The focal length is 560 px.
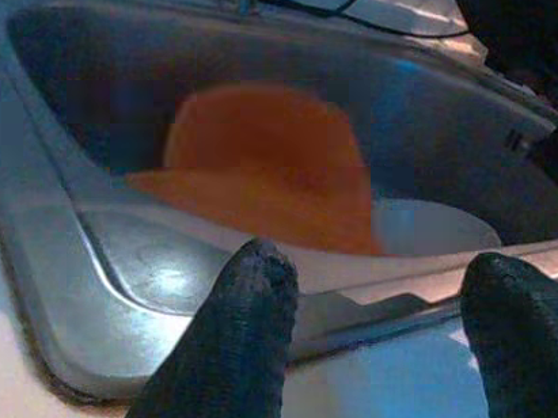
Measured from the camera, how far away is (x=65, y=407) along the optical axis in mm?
117

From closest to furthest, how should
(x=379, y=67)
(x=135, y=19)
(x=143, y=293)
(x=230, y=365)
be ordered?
1. (x=230, y=365)
2. (x=143, y=293)
3. (x=135, y=19)
4. (x=379, y=67)

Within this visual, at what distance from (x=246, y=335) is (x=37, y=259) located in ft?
0.32

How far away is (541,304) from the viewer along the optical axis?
74 millimetres

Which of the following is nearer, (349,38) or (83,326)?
(83,326)

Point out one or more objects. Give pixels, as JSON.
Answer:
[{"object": "orange plate", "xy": [268, 164]}]

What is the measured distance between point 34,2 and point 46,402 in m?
0.37

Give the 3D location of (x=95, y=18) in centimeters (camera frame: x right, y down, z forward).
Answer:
(-14.2, -14.9, 44.9)

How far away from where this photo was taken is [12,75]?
0.28 m

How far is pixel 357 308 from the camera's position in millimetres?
158

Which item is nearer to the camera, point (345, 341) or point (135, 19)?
point (345, 341)

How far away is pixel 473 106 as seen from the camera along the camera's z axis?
602 millimetres

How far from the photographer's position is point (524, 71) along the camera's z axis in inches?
6.48

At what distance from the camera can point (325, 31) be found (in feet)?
1.99

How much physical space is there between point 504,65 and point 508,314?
0.384 ft

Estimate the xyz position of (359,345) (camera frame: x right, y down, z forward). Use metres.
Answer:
(0.024, 0.040, 0.157)

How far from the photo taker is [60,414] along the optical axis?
0.378 feet

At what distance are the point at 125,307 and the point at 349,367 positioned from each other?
6.2cm
